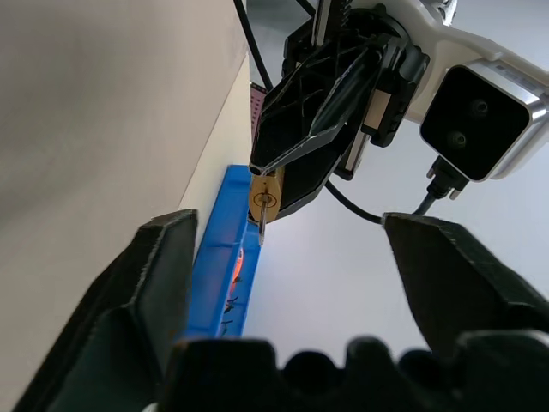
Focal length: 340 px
Guess how far the surface at x=310, y=181 is from the lens. Tell me briefly.

0.139 m.

What is the depth value of the key at pixel x=262, y=225? Answer in a sentence.

I'd say 0.119 m.

The surface at x=189, y=264 vs the surface at x=479, y=313: is the first one nearer the camera?

Nope.

Camera-to-surface at x=395, y=241 range? Answer in a sentence.

I'd estimate 0.103 m.

